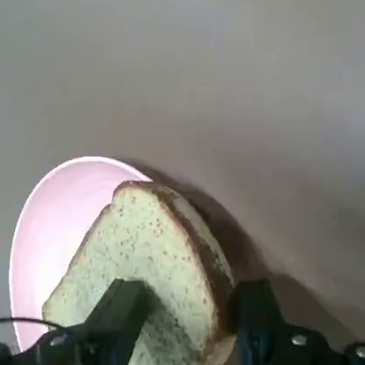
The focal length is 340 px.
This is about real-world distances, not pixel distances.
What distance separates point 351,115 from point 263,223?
7.2cm

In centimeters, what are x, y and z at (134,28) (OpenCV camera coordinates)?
(-3.3, -10.7, 24.3)

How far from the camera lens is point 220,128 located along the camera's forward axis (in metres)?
0.20

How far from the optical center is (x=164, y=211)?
0.16 meters

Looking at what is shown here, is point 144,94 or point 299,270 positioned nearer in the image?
point 299,270

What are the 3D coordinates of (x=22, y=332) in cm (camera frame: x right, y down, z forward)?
(-12.9, 12.1, 28.4)

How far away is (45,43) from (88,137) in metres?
0.10

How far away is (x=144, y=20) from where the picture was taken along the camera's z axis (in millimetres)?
237

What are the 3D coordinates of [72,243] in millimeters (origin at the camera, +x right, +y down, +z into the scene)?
(-84, 47, 270)

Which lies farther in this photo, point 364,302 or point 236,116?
point 236,116

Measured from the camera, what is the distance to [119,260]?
0.597 feet

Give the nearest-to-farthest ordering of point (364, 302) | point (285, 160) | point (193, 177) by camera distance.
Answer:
point (364, 302), point (285, 160), point (193, 177)

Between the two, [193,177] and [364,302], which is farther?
[193,177]

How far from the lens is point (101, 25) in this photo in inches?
10.33

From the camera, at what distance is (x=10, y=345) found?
346 mm

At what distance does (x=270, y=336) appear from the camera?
3.97 inches

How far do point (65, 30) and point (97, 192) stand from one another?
144 mm

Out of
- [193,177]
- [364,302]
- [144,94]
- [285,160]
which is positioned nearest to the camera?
[364,302]

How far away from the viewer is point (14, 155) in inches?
13.18

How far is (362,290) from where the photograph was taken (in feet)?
0.51

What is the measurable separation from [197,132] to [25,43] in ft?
0.68

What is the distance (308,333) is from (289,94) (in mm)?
123

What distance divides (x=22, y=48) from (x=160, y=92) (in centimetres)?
17.4
